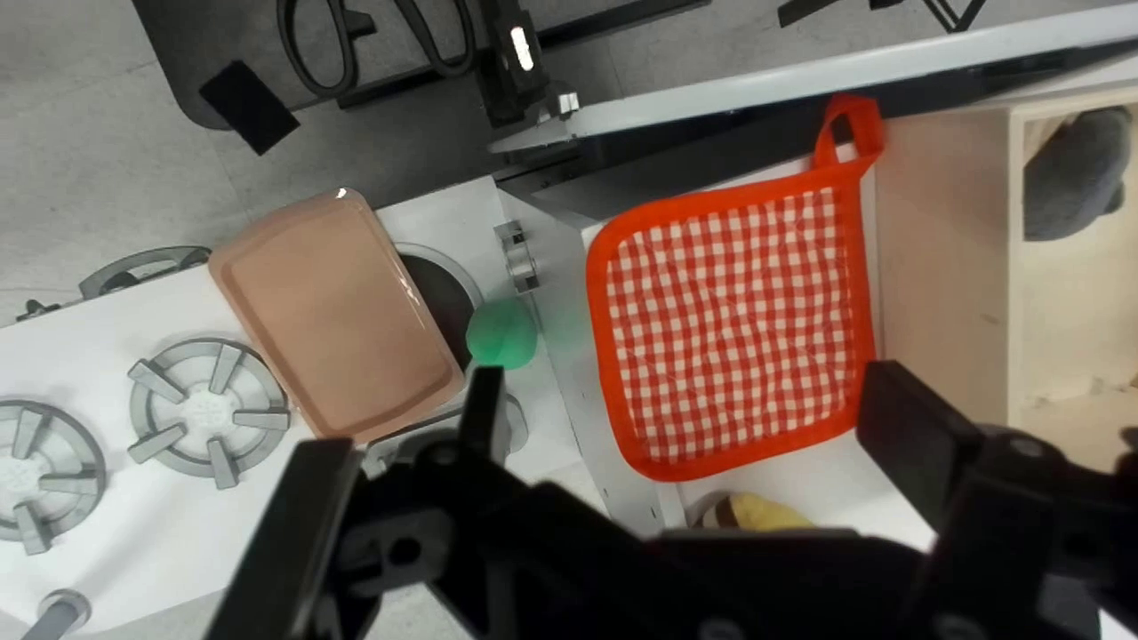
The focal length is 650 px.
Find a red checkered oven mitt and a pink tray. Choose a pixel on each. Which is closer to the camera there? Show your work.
Red checkered oven mitt: at (728, 324), depth ≈ 24.6 cm
Pink tray: at (339, 311), depth ≈ 59.0 cm
Comparison: 24.6 < 59.0
Closer to the camera: red checkered oven mitt
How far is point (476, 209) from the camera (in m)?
0.59
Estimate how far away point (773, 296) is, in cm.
24.5
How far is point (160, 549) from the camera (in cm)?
62.3
